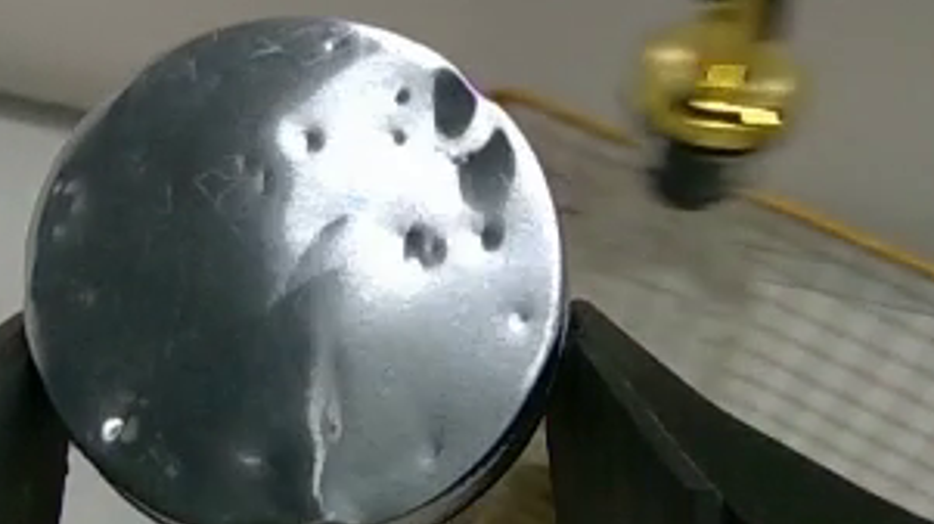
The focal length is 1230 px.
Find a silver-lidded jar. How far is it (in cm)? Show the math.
Position in the image: (296, 317)
Edge pixels: (29, 271), (564, 306)
Apparent size = sqrt((564 - 29)**2 + (306 - 271)**2) = 536 px
Physical size ~ 5.5 cm
Distance from the camera = focal length * physical size / apparent size = 1230 * 5.5 / 536 = 12.6 cm
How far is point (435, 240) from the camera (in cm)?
12.4
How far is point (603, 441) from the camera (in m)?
0.109
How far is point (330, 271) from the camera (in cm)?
12.3
